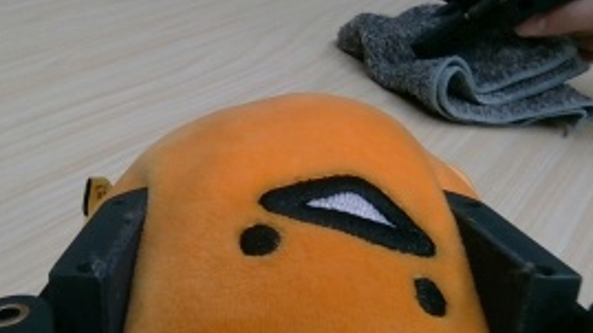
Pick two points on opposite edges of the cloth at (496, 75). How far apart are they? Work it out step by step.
True size ≈ 19.0 cm
Edge pixels: (338, 35), (592, 100)
Apparent size = √((592 - 338)² + (100 - 35)²) = 262 px
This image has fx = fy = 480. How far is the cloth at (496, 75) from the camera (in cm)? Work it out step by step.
Distance from the camera = focal length · true size / apparent size = 480 · 19.0 / 262 = 34.8 cm
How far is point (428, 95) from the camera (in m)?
0.330
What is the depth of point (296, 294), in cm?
7.1
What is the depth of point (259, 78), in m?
0.349
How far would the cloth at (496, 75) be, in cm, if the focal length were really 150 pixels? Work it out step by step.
Distance from the camera = focal length · true size / apparent size = 150 · 19.0 / 262 = 10.9 cm
